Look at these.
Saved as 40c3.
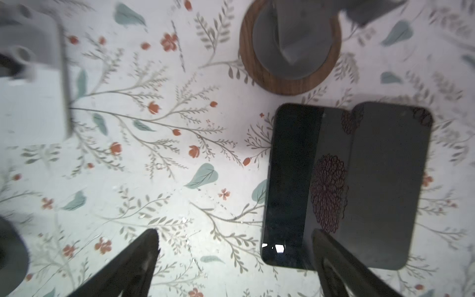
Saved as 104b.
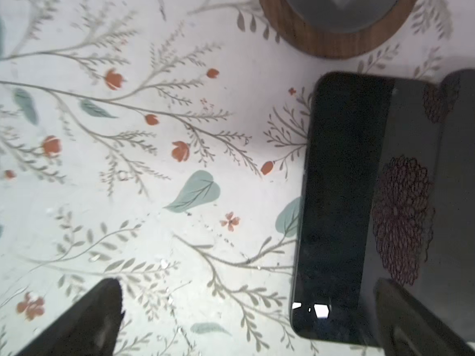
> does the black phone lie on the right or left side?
right
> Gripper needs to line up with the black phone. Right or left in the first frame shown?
right
